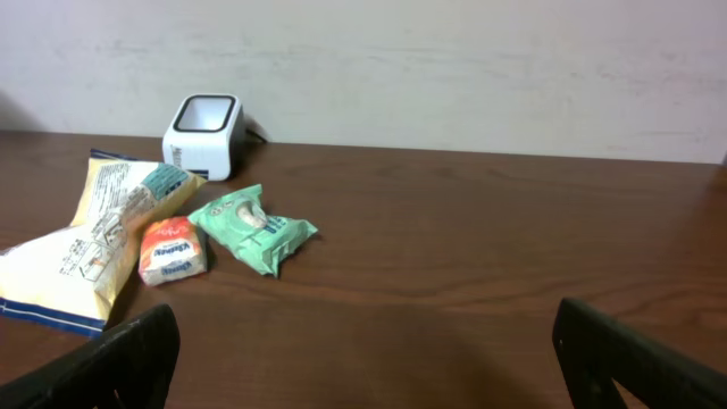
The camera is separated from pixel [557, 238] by 16.0 inches.
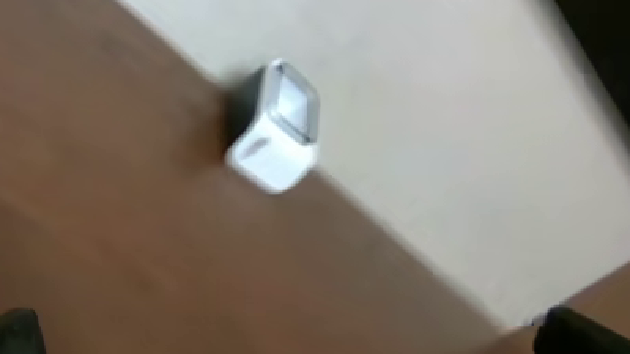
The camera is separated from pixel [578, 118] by 30.2 inches.
